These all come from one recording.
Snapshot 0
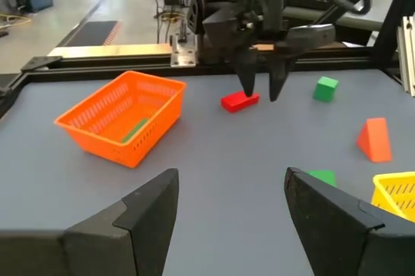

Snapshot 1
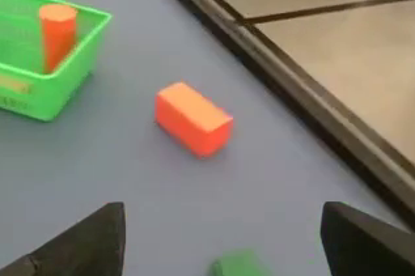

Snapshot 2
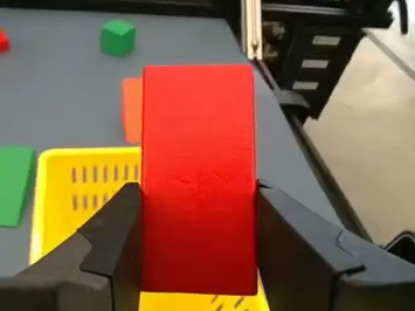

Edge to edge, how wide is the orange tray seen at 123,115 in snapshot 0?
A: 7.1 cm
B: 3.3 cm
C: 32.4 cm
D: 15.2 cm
D
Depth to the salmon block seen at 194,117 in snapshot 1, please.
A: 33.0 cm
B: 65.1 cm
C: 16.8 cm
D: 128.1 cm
A
